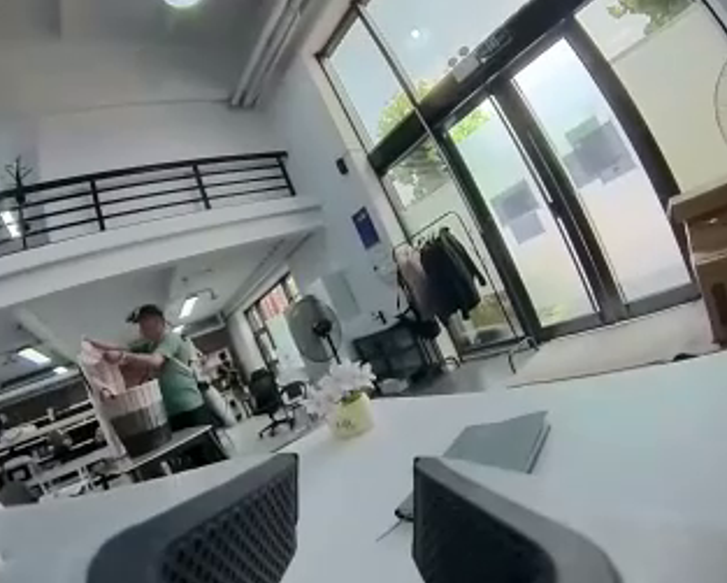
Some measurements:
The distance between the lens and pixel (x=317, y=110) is 4.2 metres.
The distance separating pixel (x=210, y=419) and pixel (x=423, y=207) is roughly 3.0 metres.
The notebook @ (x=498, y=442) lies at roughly 0.5 metres from the camera.
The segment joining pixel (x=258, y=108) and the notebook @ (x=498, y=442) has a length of 5.8 metres.
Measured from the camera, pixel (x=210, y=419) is 2.5 metres away.
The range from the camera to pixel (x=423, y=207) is 3.8 metres.
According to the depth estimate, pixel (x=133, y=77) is 3.8 metres from the camera.
